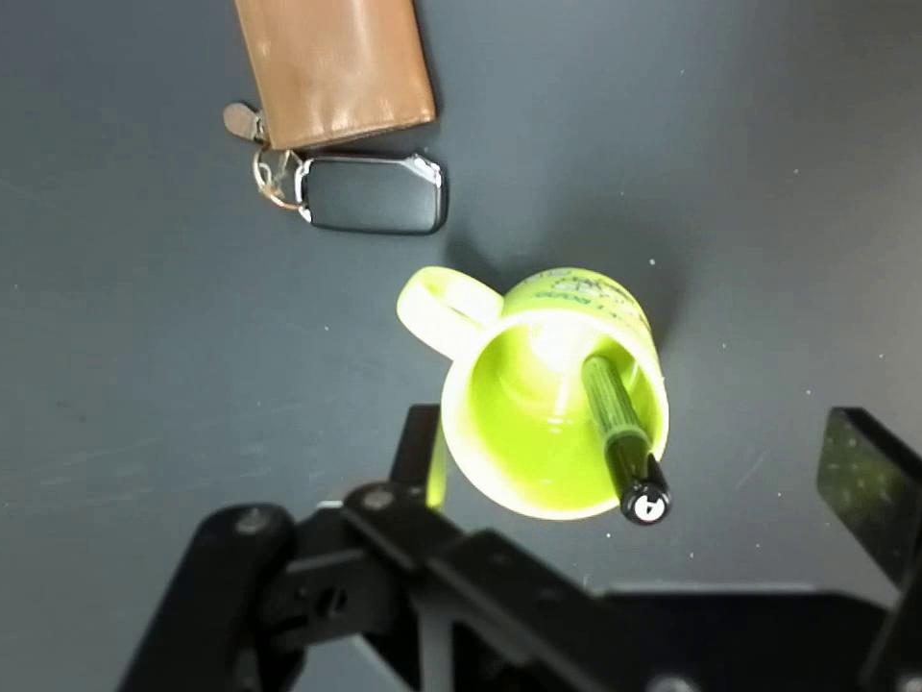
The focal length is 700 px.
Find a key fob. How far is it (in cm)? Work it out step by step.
Position in the image: (362, 193)
Endpoints: (296, 194), (444, 194)
Span in pixels = 444 - 296 = 148 px
Real span: about 7.3 cm
Distance = focal length * real span / span in pixels = 700 * 7.3 / 148 = 34.5 cm
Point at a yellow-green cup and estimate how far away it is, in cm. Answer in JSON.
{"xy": [545, 450], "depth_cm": 33.3}
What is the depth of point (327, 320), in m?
0.373
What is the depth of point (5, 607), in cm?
46.8
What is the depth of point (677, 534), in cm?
38.1
